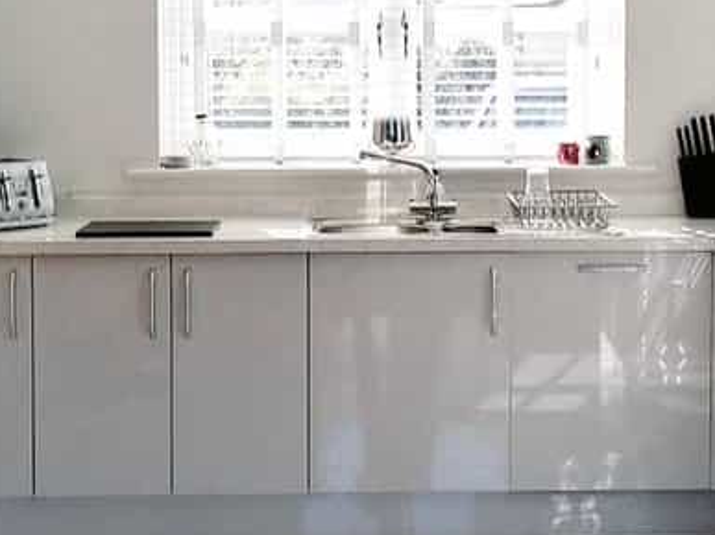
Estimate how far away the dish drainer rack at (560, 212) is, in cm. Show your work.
Edge pixels: (507, 208), (611, 210)
True size ≈ 32.8 cm
Apparent size = √((611 - 507)² + (210 - 208)²) = 104 px
Focal length ≈ 1500 px
Distance from the camera = focal length × true size / apparent size = 1500 × 32.8 / 104 = 473.1 cm
